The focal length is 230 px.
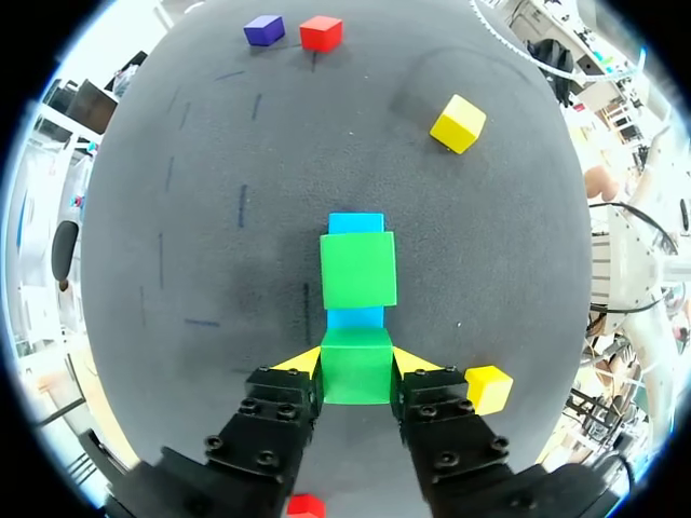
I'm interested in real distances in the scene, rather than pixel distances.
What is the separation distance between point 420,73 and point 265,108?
146mm

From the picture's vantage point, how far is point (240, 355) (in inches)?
5.67

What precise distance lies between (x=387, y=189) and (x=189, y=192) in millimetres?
157

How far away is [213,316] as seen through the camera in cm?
14.3

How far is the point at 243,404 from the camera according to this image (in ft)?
0.203

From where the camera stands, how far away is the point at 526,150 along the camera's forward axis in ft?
0.526

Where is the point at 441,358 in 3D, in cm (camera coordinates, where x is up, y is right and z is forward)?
(-7.2, 6.4, 15.3)

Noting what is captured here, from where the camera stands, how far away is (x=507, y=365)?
0.158 meters

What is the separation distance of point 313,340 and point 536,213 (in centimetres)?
22.2

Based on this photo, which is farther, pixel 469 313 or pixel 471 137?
pixel 469 313

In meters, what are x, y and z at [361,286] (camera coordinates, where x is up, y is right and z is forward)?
(-0.009, 0.002, 0.089)

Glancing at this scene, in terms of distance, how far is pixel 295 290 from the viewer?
0.483 ft

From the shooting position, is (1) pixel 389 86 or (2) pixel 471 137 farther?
(1) pixel 389 86

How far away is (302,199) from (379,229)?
6.1 cm

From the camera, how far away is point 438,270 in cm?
15.3

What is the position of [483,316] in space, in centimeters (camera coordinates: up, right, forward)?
(-4.2, 10.0, 15.6)

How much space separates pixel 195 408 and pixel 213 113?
27.2 centimetres

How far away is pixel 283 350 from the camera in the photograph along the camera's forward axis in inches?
5.76

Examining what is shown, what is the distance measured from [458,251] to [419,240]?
32 millimetres

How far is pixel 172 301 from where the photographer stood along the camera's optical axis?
140 millimetres

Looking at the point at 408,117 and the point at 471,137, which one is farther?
the point at 408,117
